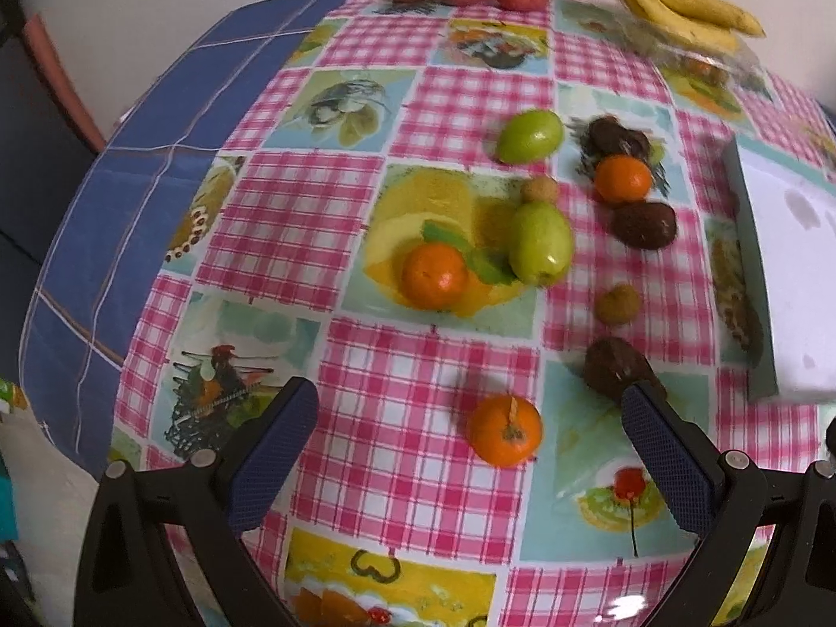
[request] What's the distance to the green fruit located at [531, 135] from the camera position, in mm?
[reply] 231 millimetres
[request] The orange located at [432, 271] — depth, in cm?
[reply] 18.8 centimetres
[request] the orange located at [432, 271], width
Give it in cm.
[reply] 3.5 centimetres
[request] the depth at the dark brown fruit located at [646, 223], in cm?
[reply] 20.7 centimetres
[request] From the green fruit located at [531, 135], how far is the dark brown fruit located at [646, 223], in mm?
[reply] 96 millimetres
